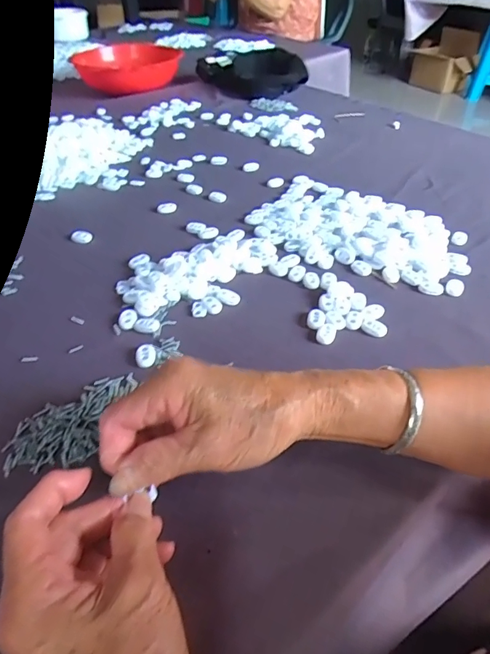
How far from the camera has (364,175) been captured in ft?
2.470

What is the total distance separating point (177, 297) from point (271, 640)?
0.285m

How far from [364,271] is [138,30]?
1.586 metres

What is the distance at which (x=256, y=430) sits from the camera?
0.236 metres

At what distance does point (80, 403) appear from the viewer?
333mm

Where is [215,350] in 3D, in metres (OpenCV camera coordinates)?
(-0.026, 0.020, 0.383)

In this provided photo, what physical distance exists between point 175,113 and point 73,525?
788 millimetres

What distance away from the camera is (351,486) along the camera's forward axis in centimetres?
28.7

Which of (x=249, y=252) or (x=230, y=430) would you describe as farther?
(x=249, y=252)

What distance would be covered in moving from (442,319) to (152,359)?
0.267 m

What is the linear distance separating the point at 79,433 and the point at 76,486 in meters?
0.088

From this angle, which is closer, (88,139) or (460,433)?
(460,433)

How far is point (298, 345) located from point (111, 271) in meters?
0.214

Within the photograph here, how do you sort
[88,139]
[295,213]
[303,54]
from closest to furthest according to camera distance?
[295,213]
[88,139]
[303,54]

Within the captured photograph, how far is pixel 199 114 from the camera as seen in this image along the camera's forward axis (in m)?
0.831

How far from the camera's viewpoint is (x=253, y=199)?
0.579 metres

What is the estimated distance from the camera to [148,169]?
2.101 feet

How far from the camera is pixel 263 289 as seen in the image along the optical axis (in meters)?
0.441

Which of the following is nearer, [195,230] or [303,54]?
[195,230]

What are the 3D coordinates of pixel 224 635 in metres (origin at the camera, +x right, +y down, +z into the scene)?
(-0.010, 0.161, 0.229)

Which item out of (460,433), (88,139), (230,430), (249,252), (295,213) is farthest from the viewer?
(88,139)

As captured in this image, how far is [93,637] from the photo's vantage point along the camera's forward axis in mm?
175

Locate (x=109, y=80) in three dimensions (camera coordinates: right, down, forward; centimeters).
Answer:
(-28.0, -50.8, 90.6)
